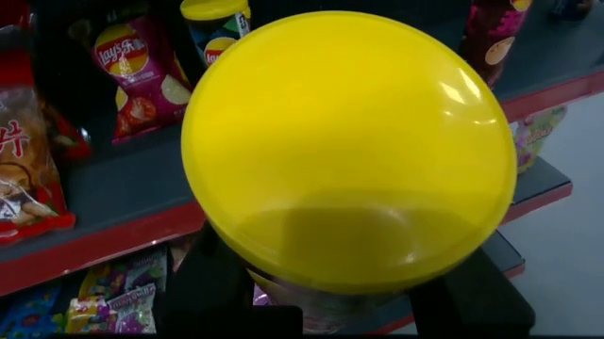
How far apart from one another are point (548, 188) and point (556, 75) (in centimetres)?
50.2

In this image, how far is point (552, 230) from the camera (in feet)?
4.324

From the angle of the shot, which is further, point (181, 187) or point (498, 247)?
point (498, 247)

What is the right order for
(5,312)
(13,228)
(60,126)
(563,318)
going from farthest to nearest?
(563,318)
(5,312)
(60,126)
(13,228)

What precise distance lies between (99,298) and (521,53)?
1.048 m

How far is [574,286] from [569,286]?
0.056ft

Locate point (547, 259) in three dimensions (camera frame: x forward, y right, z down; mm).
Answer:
(1239, 980, 331)

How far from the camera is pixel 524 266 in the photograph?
1157 millimetres

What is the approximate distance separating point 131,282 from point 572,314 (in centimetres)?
147.3

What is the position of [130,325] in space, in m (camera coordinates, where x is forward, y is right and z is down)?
(0.670, -0.383, 0.326)

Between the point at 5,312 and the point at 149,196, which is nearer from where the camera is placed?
the point at 149,196

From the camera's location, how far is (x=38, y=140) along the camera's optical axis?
1.338ft

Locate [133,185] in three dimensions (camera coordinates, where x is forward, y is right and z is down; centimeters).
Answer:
(42.8, -24.1, 1.1)

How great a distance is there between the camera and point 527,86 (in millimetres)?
486

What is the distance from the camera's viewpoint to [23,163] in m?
0.385

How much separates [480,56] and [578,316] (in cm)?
120.8

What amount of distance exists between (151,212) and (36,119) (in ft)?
0.717

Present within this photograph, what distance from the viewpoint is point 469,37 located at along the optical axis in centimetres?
45.1

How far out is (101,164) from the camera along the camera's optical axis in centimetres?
47.3

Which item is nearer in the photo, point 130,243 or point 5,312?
point 130,243

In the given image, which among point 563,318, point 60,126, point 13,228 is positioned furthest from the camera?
point 563,318

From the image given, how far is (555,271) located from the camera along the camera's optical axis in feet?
3.974

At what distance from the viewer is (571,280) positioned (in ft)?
3.910
